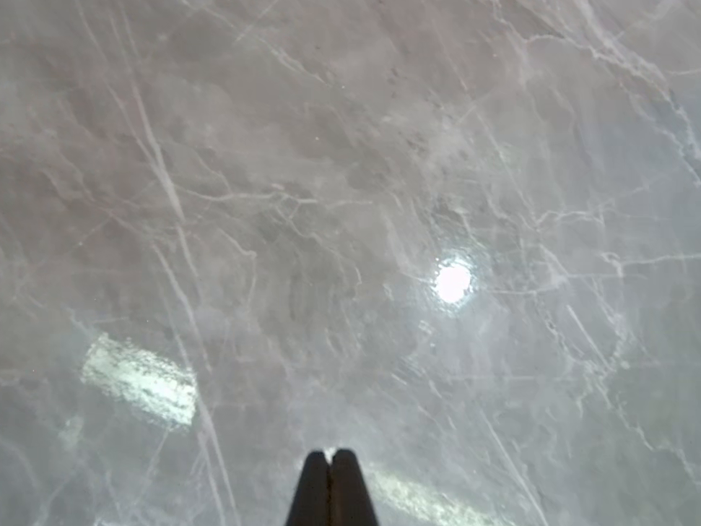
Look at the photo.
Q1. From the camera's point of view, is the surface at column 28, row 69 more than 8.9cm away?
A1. yes

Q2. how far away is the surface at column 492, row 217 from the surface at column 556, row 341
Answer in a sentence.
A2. That's roughly 4.2cm.

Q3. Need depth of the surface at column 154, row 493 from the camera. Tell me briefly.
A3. About 14.7cm.

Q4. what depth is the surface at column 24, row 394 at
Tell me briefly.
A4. 13.9cm or so.

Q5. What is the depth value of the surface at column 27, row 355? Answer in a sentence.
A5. Its depth is about 13.9cm.

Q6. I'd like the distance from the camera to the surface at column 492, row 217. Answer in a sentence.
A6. That's 15.2cm.

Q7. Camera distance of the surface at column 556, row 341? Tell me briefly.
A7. Roughly 15.8cm from the viewpoint.

